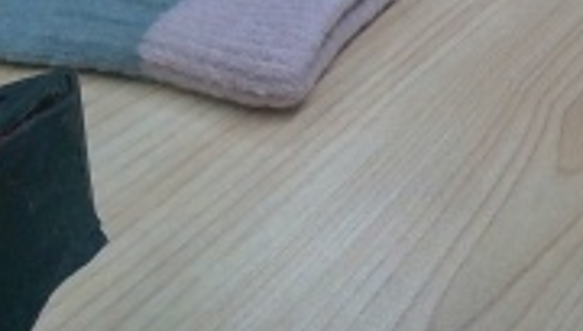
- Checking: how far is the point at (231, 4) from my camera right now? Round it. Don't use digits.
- Eight inches
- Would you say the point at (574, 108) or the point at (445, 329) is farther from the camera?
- The point at (574, 108)
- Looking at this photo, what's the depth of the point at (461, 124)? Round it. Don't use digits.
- Seven inches
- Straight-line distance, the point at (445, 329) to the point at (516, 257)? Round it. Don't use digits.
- One inch
